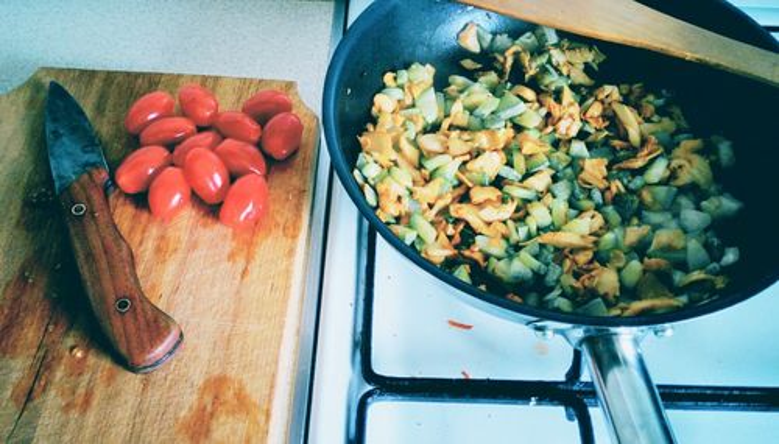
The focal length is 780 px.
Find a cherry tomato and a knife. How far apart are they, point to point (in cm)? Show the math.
Cherry tomato: pixel (140, 169), depth ≈ 49.7 cm
Knife: pixel (102, 240), depth ≈ 46.8 cm
Difference across the image ≈ 4.7 cm
Depth difference = 49.7 - 46.8 = 2.9 cm
Distance = √(difference across the image² + depth difference²) = √(4.7² + 2.9²) = 5.5 cm
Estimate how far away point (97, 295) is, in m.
0.45
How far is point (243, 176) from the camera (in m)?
0.50
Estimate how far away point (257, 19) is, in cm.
61.2
